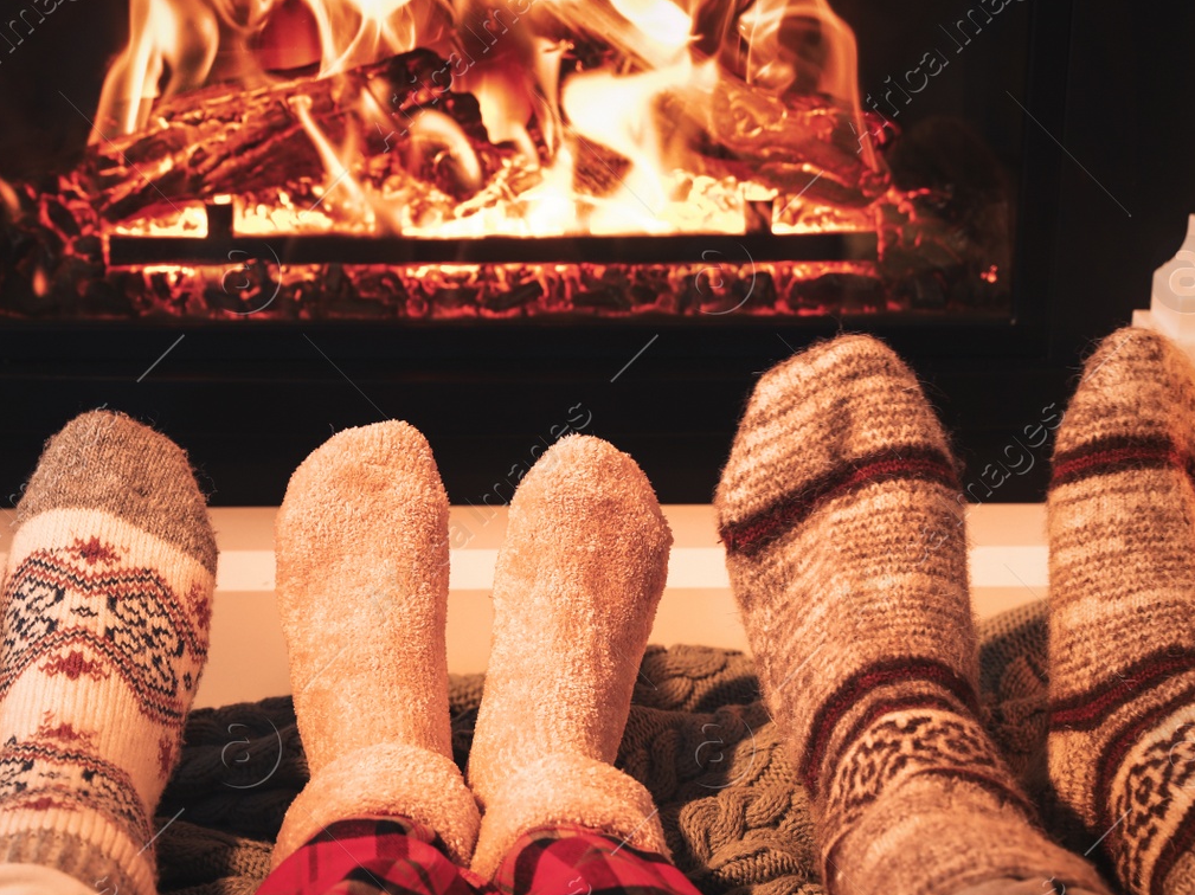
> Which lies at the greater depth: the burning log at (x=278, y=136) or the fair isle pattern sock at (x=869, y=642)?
I'd go with the burning log.
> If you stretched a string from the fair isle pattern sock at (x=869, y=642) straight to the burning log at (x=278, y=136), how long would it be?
50.0 cm
